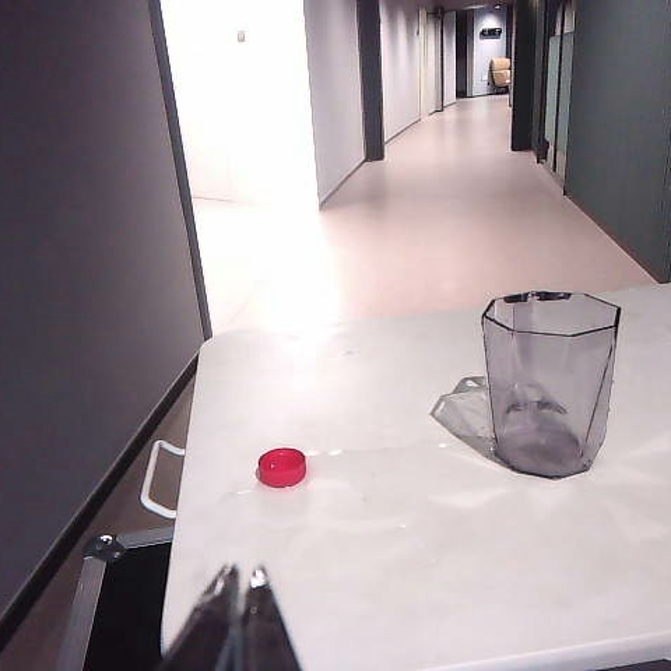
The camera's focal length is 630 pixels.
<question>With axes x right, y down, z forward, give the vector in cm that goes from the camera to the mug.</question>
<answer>[14.7, 2.8, 38.7]</answer>
